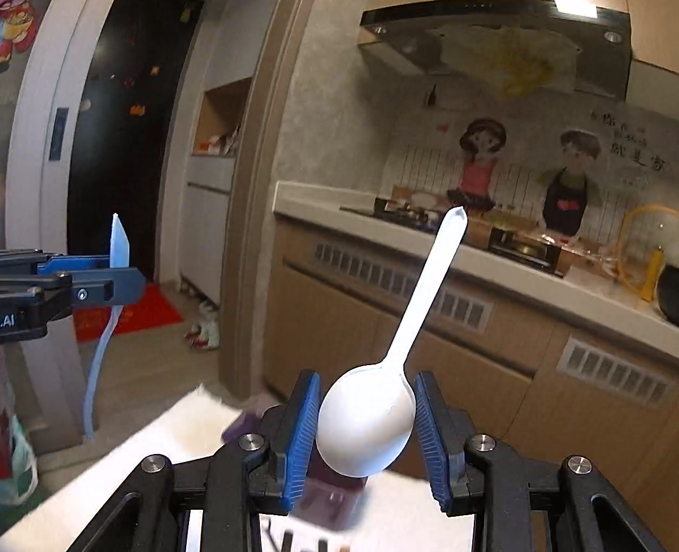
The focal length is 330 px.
The photo places the desk at 418,520 at a depth of 38.0 cm.
Relative to point 276,118, point 263,18 is further back by 44.0 cm.
Compared with point 285,528, point 162,411 is farther from the lens by 77.4 cm.
Between point 451,66 and point 429,112, the lens is nearest to point 451,66.
Along the camera's viewing axis, point 406,238 is 80.7 cm out.
